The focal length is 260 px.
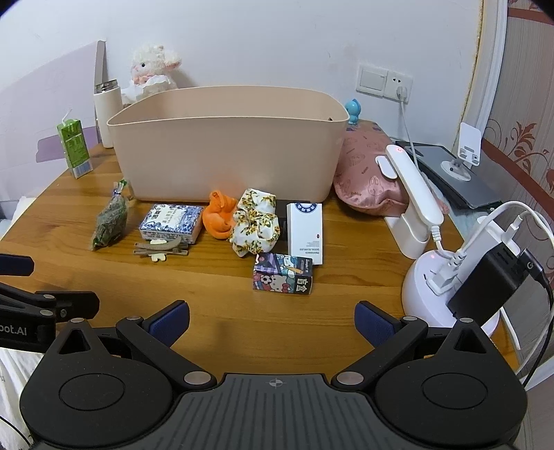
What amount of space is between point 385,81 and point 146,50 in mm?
676

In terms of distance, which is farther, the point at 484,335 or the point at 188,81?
the point at 188,81

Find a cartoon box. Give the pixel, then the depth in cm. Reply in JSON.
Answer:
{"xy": [282, 273], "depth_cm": 21.7}

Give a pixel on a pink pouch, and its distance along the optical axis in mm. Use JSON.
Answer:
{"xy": [367, 180], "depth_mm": 294}

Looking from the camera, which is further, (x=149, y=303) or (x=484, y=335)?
(x=149, y=303)

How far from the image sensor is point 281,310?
0.716ft

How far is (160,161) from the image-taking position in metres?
0.265

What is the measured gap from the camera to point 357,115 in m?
0.617

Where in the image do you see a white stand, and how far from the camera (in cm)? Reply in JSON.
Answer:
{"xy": [414, 208], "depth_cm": 25.8}

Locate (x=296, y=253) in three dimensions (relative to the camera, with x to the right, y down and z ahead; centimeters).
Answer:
(1.8, 1.0, 24.2)

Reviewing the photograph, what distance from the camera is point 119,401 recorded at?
4.2 centimetres

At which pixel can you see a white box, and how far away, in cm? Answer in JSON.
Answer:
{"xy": [305, 232], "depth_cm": 24.5}

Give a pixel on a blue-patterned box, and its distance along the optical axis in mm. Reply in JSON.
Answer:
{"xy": [171, 222], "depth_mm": 258}

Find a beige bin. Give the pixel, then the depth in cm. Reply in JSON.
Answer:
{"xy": [225, 156], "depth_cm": 26.2}

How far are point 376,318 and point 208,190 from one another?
0.811 feet

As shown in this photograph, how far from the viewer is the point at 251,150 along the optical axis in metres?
0.258

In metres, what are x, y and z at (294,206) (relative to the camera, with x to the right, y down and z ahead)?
(0.017, -0.035, 0.246)

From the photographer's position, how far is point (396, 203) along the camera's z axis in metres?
0.293

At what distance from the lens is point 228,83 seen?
0.640 meters

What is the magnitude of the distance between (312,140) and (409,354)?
0.751 ft

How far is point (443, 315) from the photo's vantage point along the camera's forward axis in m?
0.179

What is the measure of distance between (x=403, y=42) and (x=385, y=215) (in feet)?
2.015
